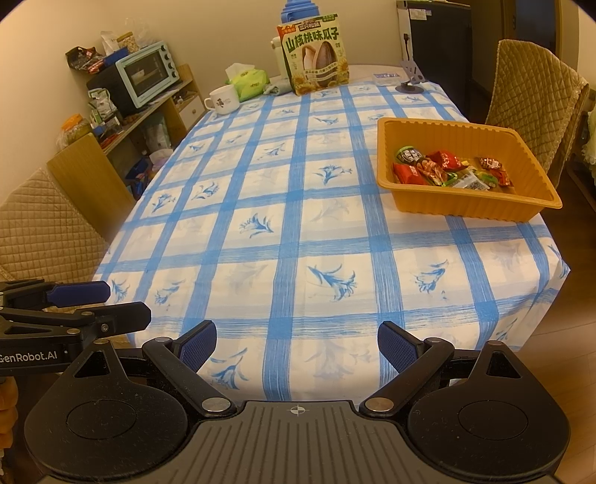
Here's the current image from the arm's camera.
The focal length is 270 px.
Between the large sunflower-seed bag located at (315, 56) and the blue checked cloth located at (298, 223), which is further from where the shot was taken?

The large sunflower-seed bag.

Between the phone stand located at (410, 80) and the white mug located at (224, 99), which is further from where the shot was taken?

The white mug.

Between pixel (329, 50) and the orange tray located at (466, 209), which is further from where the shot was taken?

Pixel (329, 50).

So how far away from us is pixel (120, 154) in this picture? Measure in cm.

Approx. 130.4 cm.

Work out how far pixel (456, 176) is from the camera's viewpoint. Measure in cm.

Approx. 37.7 cm.

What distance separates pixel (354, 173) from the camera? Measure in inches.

Approx. 18.0 in.

